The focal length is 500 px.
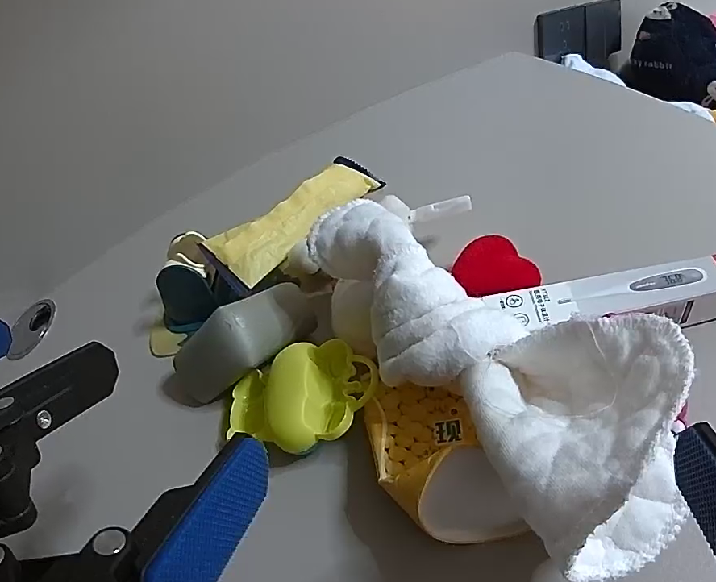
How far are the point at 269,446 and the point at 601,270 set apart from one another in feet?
0.68

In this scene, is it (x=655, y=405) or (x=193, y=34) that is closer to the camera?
(x=655, y=405)

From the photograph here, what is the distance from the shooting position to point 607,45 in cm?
57.8

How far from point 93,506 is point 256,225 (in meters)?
0.20

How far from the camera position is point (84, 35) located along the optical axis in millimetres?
304

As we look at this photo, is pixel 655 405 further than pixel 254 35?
No

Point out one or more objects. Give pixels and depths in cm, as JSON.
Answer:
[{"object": "white thermometer box", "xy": [670, 288], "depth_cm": 20.6}, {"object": "yellow snack wrapper", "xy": [424, 437], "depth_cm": 20.3}, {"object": "red heart", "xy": [493, 263], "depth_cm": 25.4}, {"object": "twisted white cloth", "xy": [533, 388], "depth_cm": 16.3}]

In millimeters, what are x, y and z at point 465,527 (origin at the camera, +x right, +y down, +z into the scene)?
(38, 91, 171)

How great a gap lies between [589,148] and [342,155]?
8.13 inches

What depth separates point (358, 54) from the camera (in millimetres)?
440

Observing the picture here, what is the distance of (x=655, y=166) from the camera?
0.32m

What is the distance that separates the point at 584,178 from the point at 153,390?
1.057ft

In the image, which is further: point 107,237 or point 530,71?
point 530,71

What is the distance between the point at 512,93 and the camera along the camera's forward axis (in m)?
0.44

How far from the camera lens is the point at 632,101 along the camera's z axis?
1.287 feet

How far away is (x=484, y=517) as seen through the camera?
17.0cm

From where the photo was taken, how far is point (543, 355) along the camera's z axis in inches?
6.43

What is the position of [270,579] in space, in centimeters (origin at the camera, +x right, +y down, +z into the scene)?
(-4.4, 12.3, 18.8)
